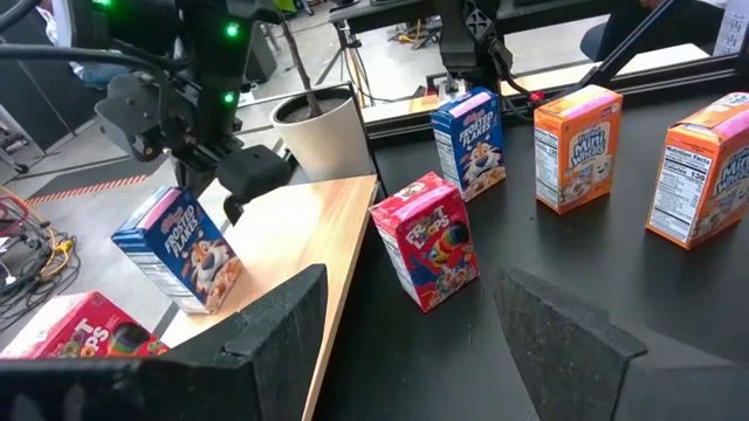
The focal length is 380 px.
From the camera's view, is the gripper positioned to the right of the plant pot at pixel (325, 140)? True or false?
True.

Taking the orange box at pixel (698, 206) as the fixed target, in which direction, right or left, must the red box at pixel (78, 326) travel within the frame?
Right.

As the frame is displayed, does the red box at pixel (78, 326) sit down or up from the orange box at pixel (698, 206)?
Down.

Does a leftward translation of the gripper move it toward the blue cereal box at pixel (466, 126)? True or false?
False.

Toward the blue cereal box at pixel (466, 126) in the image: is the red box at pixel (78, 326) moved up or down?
Up.

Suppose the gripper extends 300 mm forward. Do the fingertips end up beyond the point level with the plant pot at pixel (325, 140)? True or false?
False.

